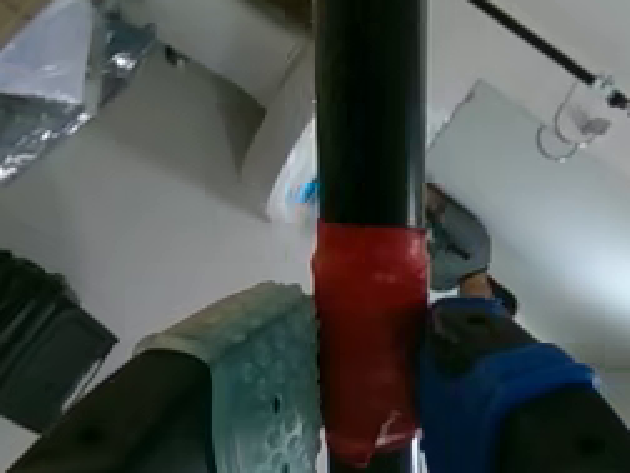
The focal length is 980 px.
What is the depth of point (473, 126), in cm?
236.1
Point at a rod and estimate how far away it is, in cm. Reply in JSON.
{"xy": [368, 26], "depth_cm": 10.5}
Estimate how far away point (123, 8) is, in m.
2.044
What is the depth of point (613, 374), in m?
2.390
